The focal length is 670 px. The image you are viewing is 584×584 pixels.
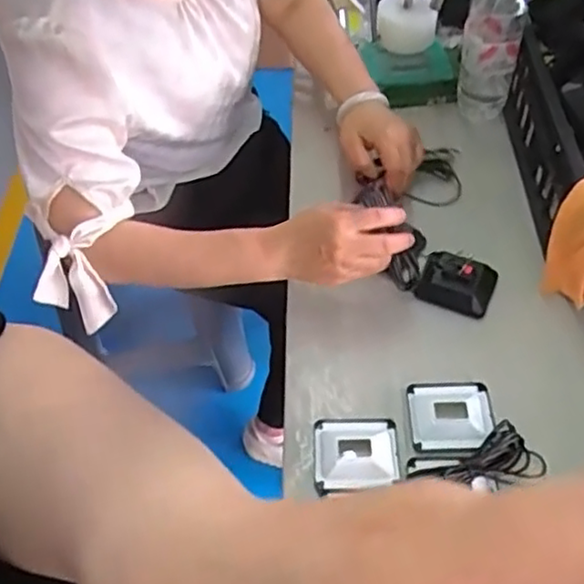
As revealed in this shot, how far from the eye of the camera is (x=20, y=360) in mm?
268

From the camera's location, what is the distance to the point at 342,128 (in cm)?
82.2

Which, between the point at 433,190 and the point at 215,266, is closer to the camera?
the point at 215,266

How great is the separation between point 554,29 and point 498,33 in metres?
0.068

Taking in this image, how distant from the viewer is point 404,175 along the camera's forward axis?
821 millimetres

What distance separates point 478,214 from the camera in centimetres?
86.5

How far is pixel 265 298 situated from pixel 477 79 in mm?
489

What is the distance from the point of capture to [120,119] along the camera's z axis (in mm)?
701

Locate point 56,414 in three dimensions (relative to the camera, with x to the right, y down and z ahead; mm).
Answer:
(-82, 42, 238)

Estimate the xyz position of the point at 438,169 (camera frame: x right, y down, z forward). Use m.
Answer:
(0.196, -0.164, 0.893)

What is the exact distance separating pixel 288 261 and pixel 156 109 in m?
0.242

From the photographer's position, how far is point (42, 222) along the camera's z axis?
705 mm

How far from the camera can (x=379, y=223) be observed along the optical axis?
0.696 metres

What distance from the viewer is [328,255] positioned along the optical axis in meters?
0.683

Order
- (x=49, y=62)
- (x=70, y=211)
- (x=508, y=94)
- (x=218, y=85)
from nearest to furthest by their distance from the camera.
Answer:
(x=49, y=62) → (x=70, y=211) → (x=218, y=85) → (x=508, y=94)

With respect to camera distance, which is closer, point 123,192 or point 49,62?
point 49,62

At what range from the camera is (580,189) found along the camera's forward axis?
664mm

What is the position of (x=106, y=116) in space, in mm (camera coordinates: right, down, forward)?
(-194, -184, 685)

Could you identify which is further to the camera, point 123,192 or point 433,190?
point 433,190

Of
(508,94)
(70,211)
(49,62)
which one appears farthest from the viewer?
(508,94)

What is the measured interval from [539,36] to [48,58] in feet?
2.006

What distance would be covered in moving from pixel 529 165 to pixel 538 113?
0.219ft

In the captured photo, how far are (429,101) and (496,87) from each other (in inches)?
3.76
